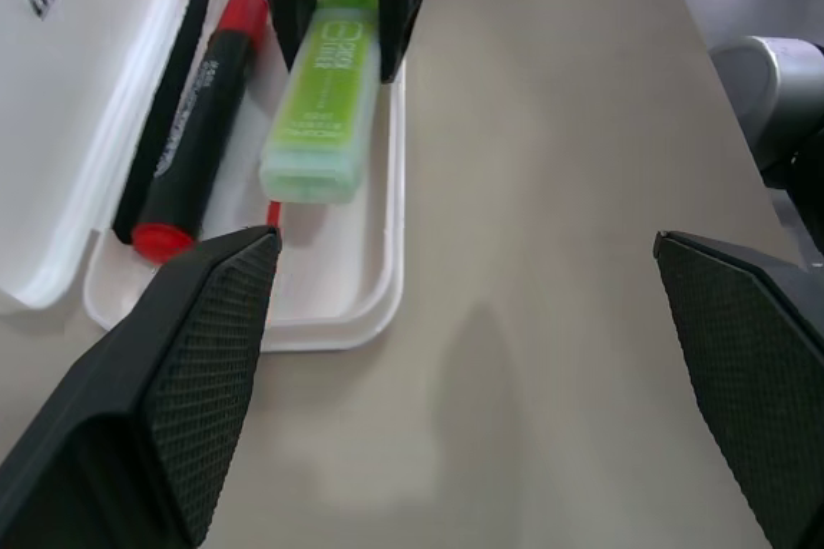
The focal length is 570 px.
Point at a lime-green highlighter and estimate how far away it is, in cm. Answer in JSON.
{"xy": [314, 154], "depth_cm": 15.4}
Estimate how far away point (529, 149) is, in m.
0.18
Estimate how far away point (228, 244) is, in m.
0.09
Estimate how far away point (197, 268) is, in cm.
7.6
